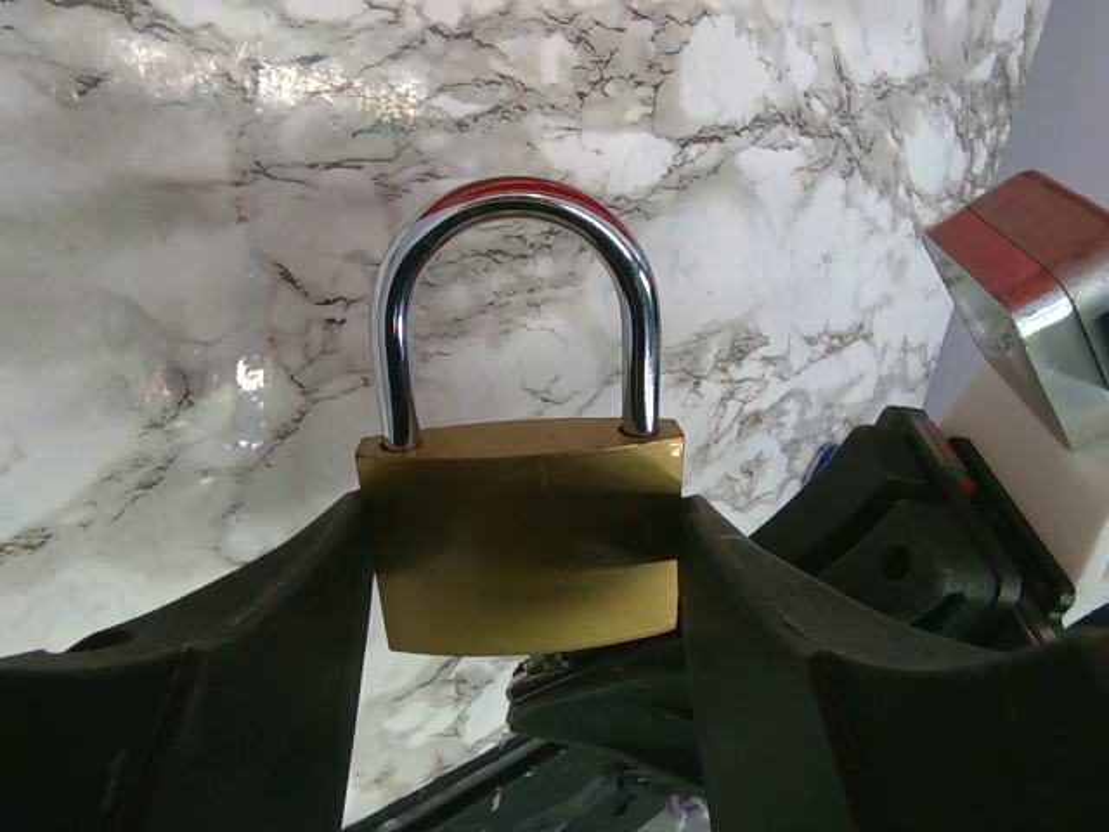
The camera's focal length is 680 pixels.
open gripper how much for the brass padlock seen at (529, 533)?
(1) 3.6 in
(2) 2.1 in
(2) 2.1 in
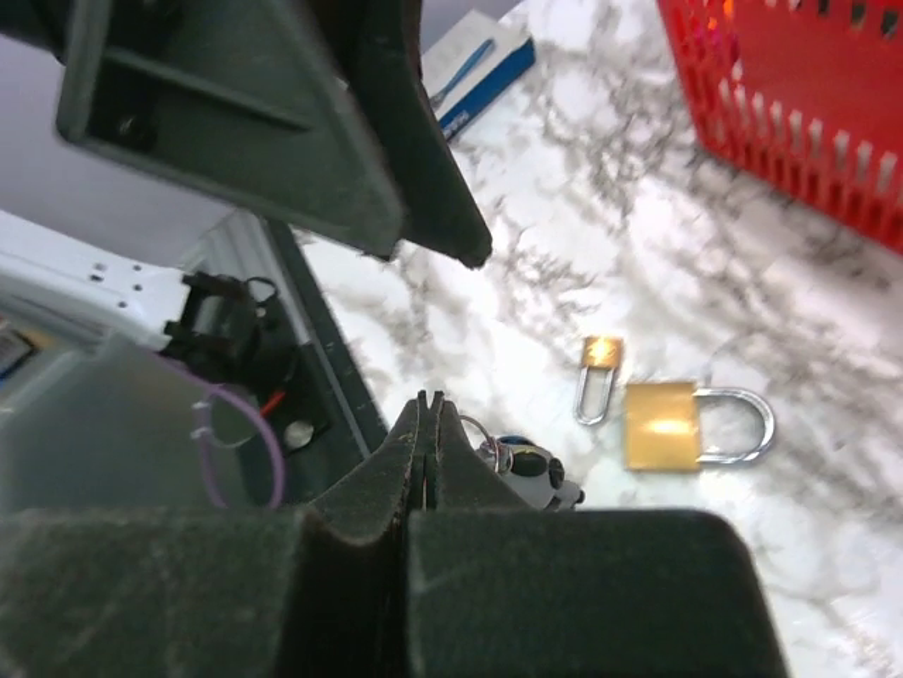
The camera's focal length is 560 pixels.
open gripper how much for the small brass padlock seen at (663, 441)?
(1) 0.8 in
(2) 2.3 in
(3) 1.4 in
(2) 2.3 in
